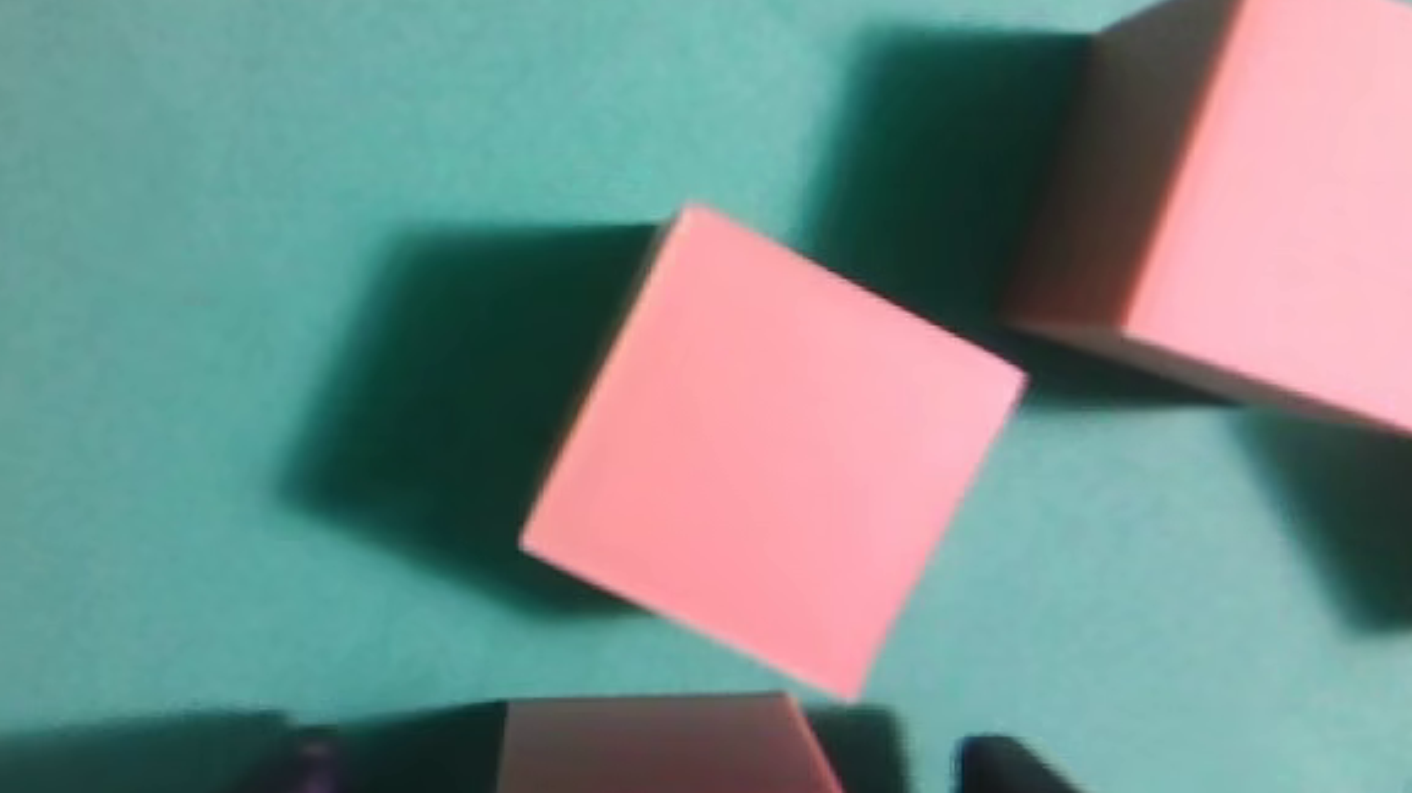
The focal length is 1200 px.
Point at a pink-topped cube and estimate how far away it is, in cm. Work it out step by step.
Pixel: (762, 471)
Edge pixels: (600, 371), (938, 540)
Span in the image = √((938 − 600)² + (540 − 371)²) = 378 px
Actual span ≈ 3.0 cm
Depth = focal length × actual span / span in the image = 1200 × 3.0 / 378 = 9.5 cm
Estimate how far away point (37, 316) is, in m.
0.12
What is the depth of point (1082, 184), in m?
0.11
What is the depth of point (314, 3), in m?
0.12
